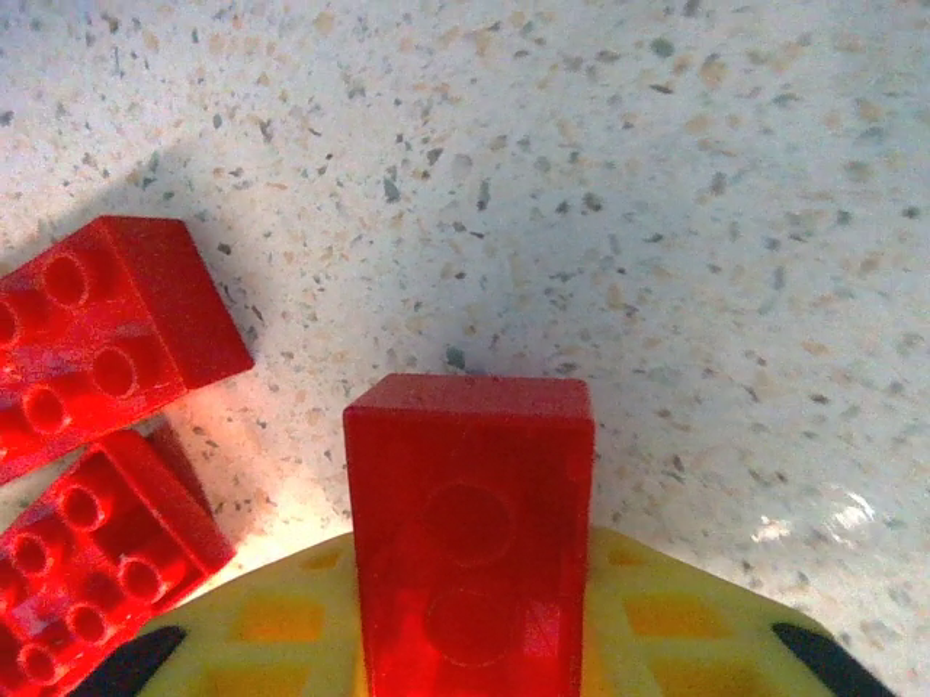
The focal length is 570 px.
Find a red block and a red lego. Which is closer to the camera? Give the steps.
Red block: pixel (470, 468), depth ≈ 7.5 cm
Red lego: pixel (121, 537), depth ≈ 10.2 cm
Comparison: 7.5 < 10.2
Closer to the camera: red block
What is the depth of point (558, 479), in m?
0.075
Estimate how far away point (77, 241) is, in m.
0.090
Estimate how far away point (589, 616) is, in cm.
8.1
